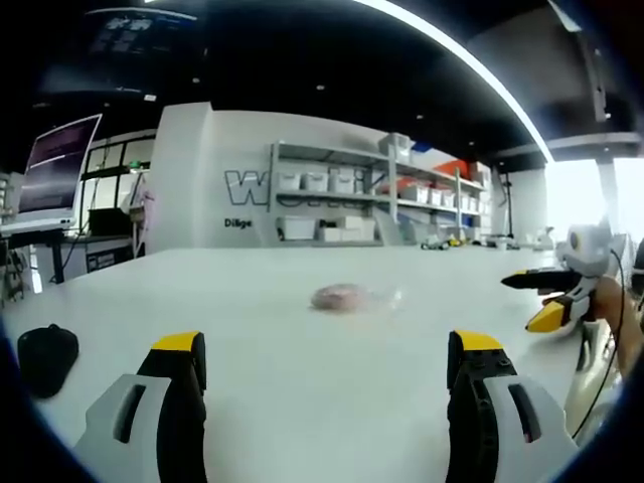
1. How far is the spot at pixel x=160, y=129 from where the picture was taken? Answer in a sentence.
The distance from the camera to the spot at pixel x=160, y=129 is 2.02 m.
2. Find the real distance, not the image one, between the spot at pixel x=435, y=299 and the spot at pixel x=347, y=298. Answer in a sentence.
The spot at pixel x=435, y=299 and the spot at pixel x=347, y=298 sit about 0.16 m from each other.
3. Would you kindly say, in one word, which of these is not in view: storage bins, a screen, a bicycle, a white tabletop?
Bicycle
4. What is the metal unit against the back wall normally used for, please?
Storing things on shelves.
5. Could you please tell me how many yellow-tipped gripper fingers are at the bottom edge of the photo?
There are two yellow-tipped gripper fingers at the bottom edge.
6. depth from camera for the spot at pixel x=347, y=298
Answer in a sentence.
Along the camera's viewing axis, the spot at pixel x=347, y=298 is 0.30 m out.
